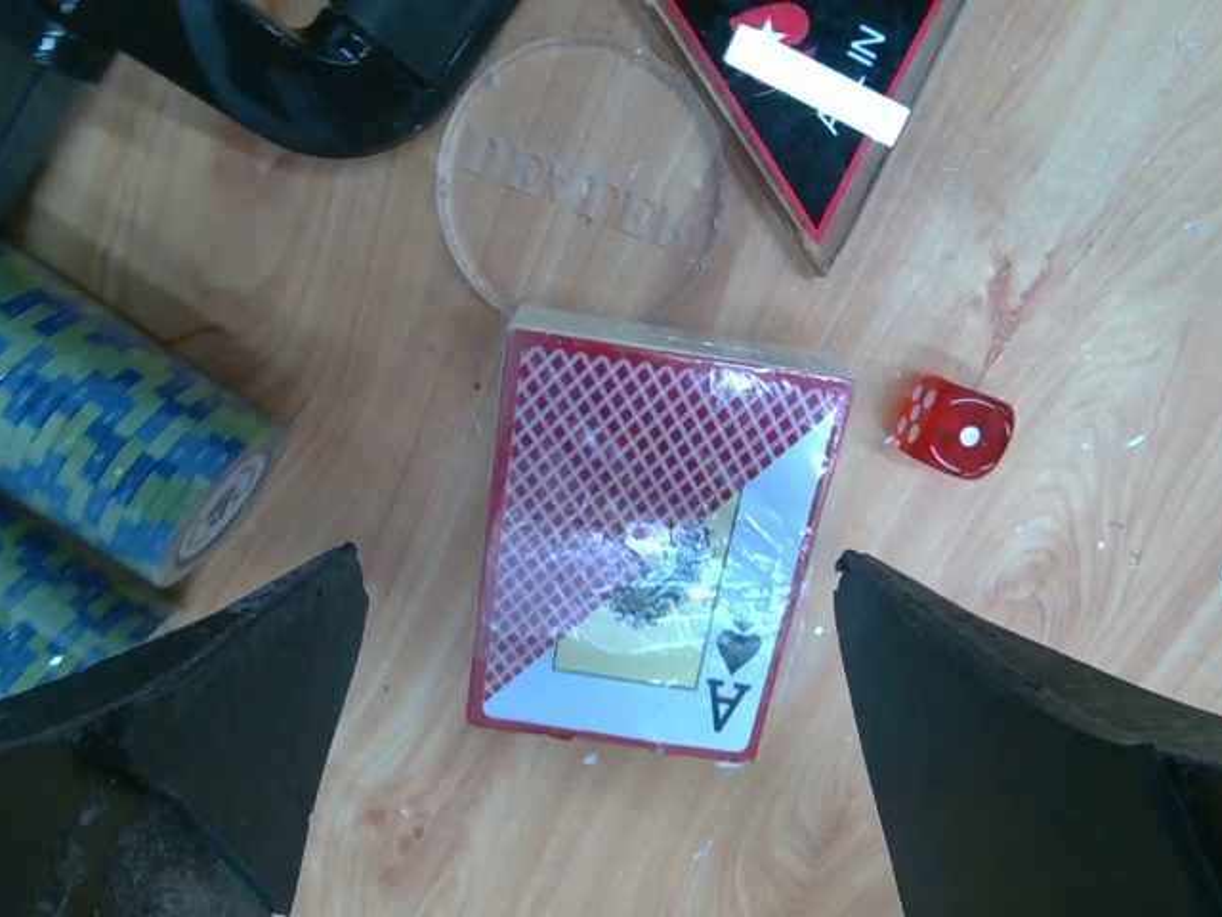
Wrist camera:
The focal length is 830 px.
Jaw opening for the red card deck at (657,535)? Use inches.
It measures about 2.5 in.
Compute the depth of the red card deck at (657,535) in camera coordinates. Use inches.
The red card deck at (657,535) sits about 6.4 in away.
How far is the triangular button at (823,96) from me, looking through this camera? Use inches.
The depth is 6.2 in.
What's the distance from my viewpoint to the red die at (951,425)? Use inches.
Around 6.5 in.
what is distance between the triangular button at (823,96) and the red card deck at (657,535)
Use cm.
9.1 cm
